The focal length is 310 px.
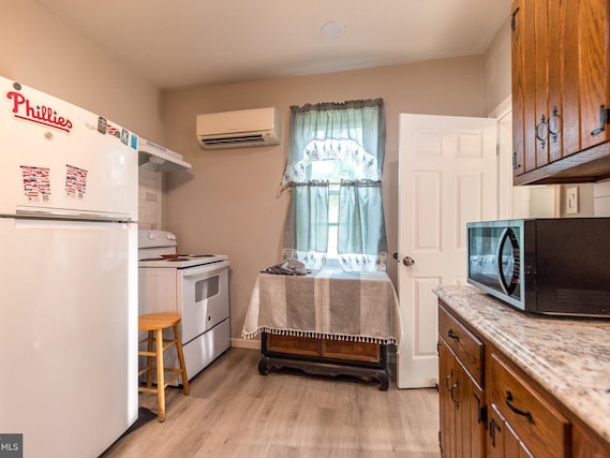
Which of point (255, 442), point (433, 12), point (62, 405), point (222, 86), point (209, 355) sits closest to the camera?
point (62, 405)

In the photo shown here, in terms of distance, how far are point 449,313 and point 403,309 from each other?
1026mm

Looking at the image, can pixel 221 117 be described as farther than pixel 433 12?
Yes

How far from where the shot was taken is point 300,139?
2854 mm

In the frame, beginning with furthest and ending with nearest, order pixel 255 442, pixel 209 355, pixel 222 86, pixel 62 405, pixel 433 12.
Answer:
pixel 222 86 → pixel 209 355 → pixel 433 12 → pixel 255 442 → pixel 62 405

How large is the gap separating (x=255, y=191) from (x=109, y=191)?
158 cm

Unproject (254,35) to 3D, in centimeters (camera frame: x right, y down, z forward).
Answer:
(-38, -144, 229)

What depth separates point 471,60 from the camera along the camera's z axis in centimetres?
262

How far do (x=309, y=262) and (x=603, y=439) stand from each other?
7.64ft

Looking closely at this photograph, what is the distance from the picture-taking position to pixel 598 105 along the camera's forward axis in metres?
0.88

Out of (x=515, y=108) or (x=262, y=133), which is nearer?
(x=515, y=108)

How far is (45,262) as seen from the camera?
3.90 ft

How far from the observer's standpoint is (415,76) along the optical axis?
271cm

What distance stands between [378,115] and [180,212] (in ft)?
7.00

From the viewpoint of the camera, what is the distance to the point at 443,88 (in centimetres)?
267

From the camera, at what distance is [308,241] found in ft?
9.23

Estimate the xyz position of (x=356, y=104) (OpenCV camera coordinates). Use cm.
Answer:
(45, -110, 276)

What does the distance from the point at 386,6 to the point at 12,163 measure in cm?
221

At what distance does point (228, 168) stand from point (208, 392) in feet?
6.44

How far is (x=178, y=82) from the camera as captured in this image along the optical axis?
117 inches

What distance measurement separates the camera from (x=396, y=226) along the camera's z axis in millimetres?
2741

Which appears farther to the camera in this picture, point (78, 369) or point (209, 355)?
point (209, 355)

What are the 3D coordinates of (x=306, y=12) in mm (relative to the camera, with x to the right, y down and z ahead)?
(4, -1437, 2061)
